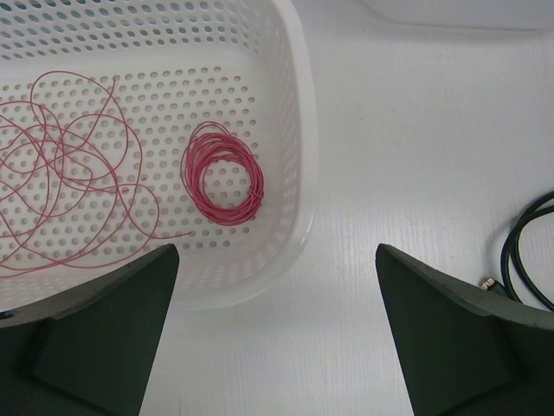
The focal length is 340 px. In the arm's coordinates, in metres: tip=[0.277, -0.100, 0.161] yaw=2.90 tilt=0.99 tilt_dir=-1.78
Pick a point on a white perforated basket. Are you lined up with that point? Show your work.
White perforated basket: pixel (223, 61)
Going straight down, the gripper lands at: (282, 251)
Error right in the picture ≈ -0.058 m
Error up in the picture ≈ 0.172 m
Picture right, in the arm's axes = (cos(yaw), sin(yaw)) = (cos(2.90), sin(2.90)) = (-0.971, 0.239)
Picture up, in the arm's axes = (-sin(yaw), cos(yaw)) = (-0.239, -0.971)
Move = error right * picture right + error up * picture up = -0.058 * (-0.971, 0.239) + 0.172 * (-0.239, -0.971) = (0.015, -0.181) m
Goal = tip + move = (0.277, -0.100) + (0.015, -0.181) = (0.292, -0.281) m
Distance to move = sqrt(0.015^2 + (-0.181)^2) = 0.182 m
Lined up (within 0.02 m)? 0.182 >= 0.02, so no
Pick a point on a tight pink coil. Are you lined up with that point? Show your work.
Tight pink coil: pixel (209, 147)
Going straight down, the gripper lands at: (282, 251)
Error right in the picture ≈ -0.069 m
Error up in the picture ≈ 0.090 m
Picture right, in the arm's axes = (cos(yaw), sin(yaw)) = (cos(2.90), sin(2.90)) = (-0.971, 0.239)
Picture up, in the arm's axes = (-sin(yaw), cos(yaw)) = (-0.239, -0.971)
Move = error right * picture right + error up * picture up = -0.069 * (-0.971, 0.239) + 0.090 * (-0.239, -0.971) = (0.045, -0.104) m
Goal = tip + move = (0.277, -0.100) + (0.045, -0.104) = (0.322, -0.204) m
Distance to move = sqrt(0.045^2 + (-0.104)^2) = 0.113 m
Lined up (within 0.02 m)? 0.113 >= 0.02, so no
